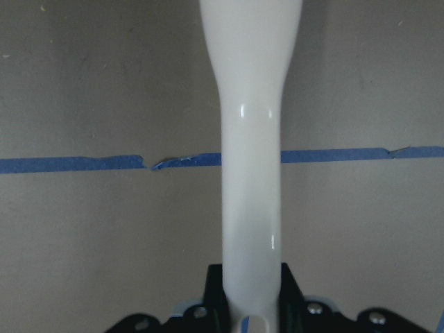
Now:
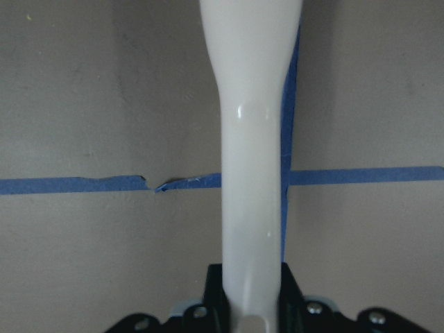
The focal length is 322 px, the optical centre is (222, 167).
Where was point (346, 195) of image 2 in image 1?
[311, 172]
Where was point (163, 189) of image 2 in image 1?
[159, 168]
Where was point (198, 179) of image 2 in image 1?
[189, 158]
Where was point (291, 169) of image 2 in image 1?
hidden
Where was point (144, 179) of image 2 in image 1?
[142, 158]
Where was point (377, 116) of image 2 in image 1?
[336, 106]
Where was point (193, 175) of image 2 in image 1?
[185, 155]
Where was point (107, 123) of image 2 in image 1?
[111, 108]
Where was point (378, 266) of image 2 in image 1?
[335, 231]
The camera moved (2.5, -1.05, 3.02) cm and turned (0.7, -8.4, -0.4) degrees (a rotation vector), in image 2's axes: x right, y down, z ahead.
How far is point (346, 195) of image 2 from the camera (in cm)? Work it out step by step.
Match in image 1: (311, 172)
Lens distortion: small
With the camera's turn undone = (311, 172) rotated by (-0.7, 8.4, 0.4) degrees = (364, 177)
Disparity in x = 364 − 346 = 18 px
Pixels from centre = 364 − 222 = 142 px
Depth = (focal length × move right − pixels from centre × move ahead) / disparity = (322 × 2.5 − 142 × 3.02) / 18 = (805 − 428.84) / 18 = 376.16 / 18 = 20.9 cm
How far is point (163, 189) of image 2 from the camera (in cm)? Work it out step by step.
Match in image 1: (159, 168)
Lens distortion: small
With the camera's turn undone = (159, 168) rotated by (-0.7, 8.4, 0.4) degrees = (207, 172)
Disparity in x = 207 − 163 = 44 px
Pixels from centre = 207 − 222 = -15 px
Depth = (focal length × move right − pixels from centre × move ahead) / disparity = (322 × 2.5 − (-15) × 3.02) / 44 = (805 − (-45.3)) / 44 = 850.3 / 44 = 19.3 cm
